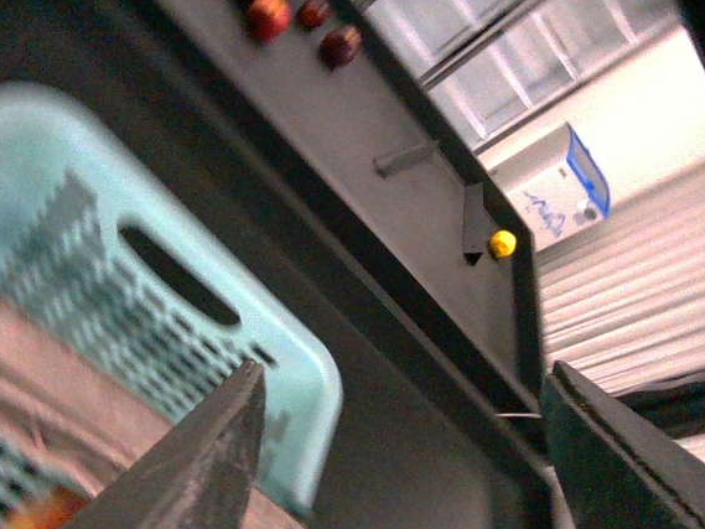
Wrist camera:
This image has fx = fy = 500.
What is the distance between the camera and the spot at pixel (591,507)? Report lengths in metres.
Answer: About 0.080m.
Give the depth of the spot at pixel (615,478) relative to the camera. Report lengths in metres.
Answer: About 0.074m.
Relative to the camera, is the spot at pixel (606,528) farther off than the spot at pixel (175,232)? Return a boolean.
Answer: False
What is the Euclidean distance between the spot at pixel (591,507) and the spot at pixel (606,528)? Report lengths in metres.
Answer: About 0.004m.
